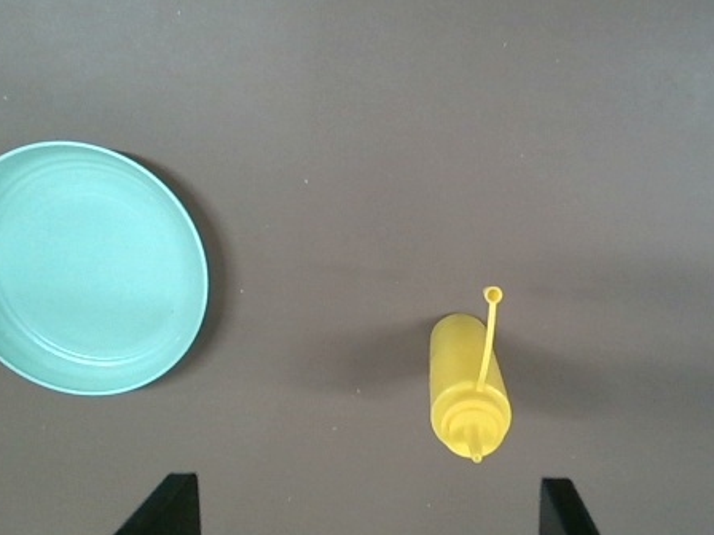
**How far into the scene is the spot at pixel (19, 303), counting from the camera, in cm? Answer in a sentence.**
The range from the camera to the spot at pixel (19, 303) is 51.7 cm.

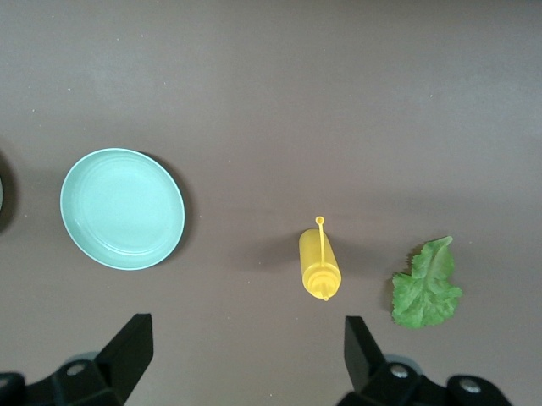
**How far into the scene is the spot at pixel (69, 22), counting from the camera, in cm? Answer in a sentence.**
The range from the camera to the spot at pixel (69, 22) is 47.2 cm.

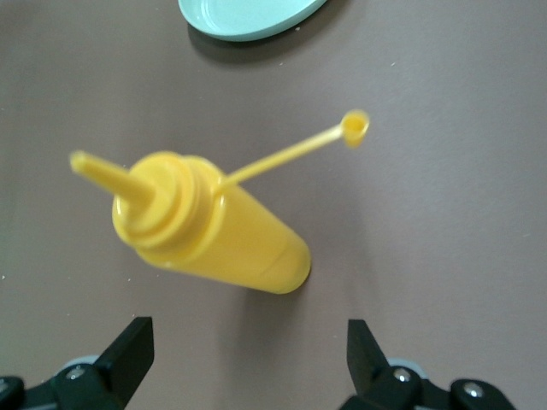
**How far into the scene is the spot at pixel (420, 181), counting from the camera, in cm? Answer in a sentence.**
The range from the camera to the spot at pixel (420, 181) is 23.7 cm.

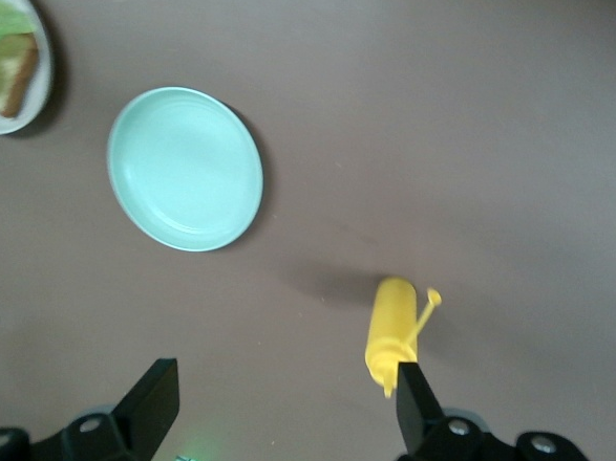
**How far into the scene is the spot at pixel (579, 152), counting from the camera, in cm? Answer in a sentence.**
The range from the camera to the spot at pixel (579, 152) is 40.2 cm.

